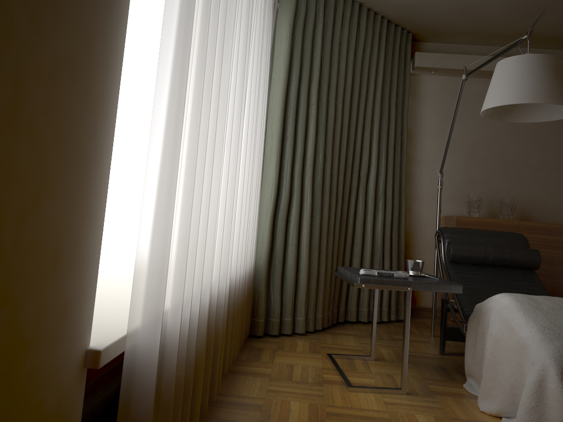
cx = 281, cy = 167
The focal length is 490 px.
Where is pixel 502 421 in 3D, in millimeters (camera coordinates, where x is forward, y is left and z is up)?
(2006, -912, -1049)

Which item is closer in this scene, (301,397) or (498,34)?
(301,397)

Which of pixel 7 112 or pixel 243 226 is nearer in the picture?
pixel 7 112

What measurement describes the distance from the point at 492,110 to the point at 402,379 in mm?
1514

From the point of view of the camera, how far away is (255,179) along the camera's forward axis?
9.04 feet

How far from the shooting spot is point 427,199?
4320mm

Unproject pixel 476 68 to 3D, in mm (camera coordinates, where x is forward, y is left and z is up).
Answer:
(3162, -1269, 641)

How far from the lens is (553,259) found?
378 centimetres

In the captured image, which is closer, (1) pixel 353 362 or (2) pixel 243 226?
(2) pixel 243 226

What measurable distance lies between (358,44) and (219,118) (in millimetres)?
2404

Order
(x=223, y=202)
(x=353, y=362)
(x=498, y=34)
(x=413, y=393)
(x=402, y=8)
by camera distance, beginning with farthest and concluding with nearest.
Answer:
(x=498, y=34) > (x=402, y=8) > (x=353, y=362) > (x=413, y=393) > (x=223, y=202)

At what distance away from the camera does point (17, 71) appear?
0.70 m

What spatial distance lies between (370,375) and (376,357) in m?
0.36

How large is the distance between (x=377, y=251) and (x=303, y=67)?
5.19 feet

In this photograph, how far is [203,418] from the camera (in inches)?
71.8

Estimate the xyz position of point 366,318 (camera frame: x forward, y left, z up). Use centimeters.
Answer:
(376, -66, -117)

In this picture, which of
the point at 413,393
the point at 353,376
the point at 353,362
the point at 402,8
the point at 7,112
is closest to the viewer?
the point at 7,112

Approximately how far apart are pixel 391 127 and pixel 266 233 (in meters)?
1.56

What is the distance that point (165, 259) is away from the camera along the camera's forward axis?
3.63 feet

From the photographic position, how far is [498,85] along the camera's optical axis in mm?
2473

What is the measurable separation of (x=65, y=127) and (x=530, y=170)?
4308 mm

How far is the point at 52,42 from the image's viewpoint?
2.57 ft

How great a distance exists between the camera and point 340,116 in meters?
3.60
